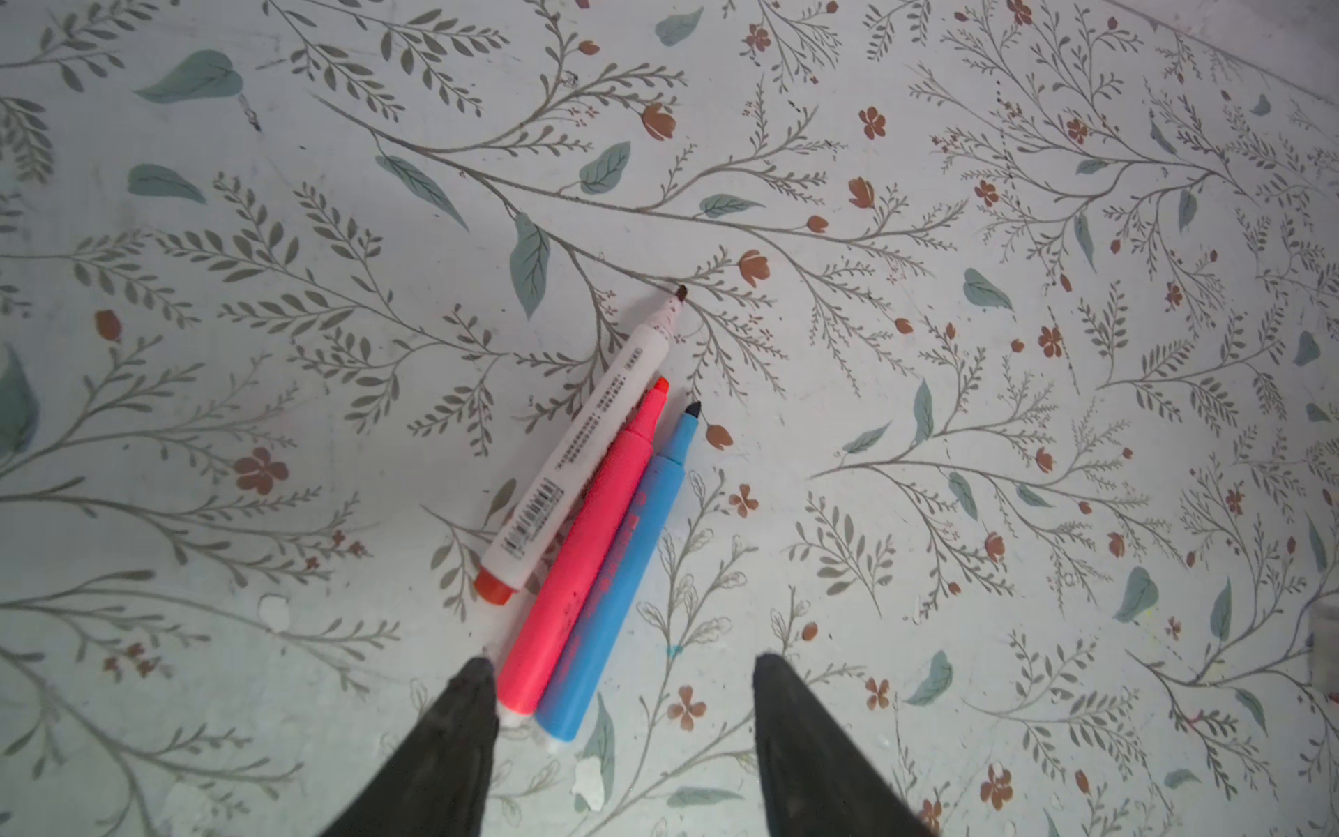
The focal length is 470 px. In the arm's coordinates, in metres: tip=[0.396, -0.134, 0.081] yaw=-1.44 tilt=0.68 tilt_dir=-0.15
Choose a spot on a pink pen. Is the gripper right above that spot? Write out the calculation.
Pink pen: at (565, 591)
Going straight down, the gripper lands at: (583, 612)
Error right in the image ≈ -0.006 m
Error up in the image ≈ 0.007 m
Image right, in the arm's axes = (cos(yaw), sin(yaw)) = (cos(-1.44), sin(-1.44)) = (0.130, -0.991)
Image up, in the arm's axes = (-sin(yaw), cos(yaw)) = (0.991, 0.130)
Move = error right × image right + error up × image up = -0.006 × (0.130, -0.991) + 0.007 × (0.991, 0.130) = (0.006, 0.007) m
Target = tip + move = (0.396, -0.134) + (0.006, 0.007) = (0.402, -0.127) m
Length of the move = √(0.006² + 0.007²) = 0.009 m
Lined up (within 0.02 m)? 0.009 < 0.02, so yes
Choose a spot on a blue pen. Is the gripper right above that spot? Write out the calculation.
Blue pen: at (579, 672)
Going straight down, the gripper lands at: (583, 612)
Error right in the image ≈ -0.001 m
Error up in the image ≈ -0.017 m
Image right, in the arm's axes = (cos(yaw), sin(yaw)) = (cos(-1.44), sin(-1.44)) = (0.130, -0.991)
Image up, in the arm's axes = (-sin(yaw), cos(yaw)) = (0.991, 0.130)
Move = error right × image right + error up × image up = -0.001 × (0.130, -0.991) + (-0.017) × (0.991, 0.130) = (-0.017, -0.001) m
Target = tip + move = (0.396, -0.134) + (-0.017, -0.001) = (0.379, -0.135) m
Length of the move = √((-0.017)² + (-0.001)²) = 0.017 m
Lined up (within 0.02 m)? 0.017 < 0.02, so yes
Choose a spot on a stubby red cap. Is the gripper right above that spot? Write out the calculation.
Stubby red cap: at (490, 588)
Going straight down, the gripper lands at: (583, 612)
Error right in the image ≈ -0.030 m
Error up in the image ≈ 0.009 m
Image right, in the arm's axes = (cos(yaw), sin(yaw)) = (cos(-1.44), sin(-1.44)) = (0.130, -0.991)
Image up, in the arm's axes = (-sin(yaw), cos(yaw)) = (0.991, 0.130)
Move = error right × image right + error up × image up = -0.030 × (0.130, -0.991) + 0.009 × (0.991, 0.130) = (0.005, 0.031) m
Target = tip + move = (0.396, -0.134) + (0.005, 0.031) = (0.401, -0.103) m
Length of the move = √(0.005² + 0.031²) = 0.031 m
Lined up (within 0.02 m)? 0.031 ≥ 0.02, so no
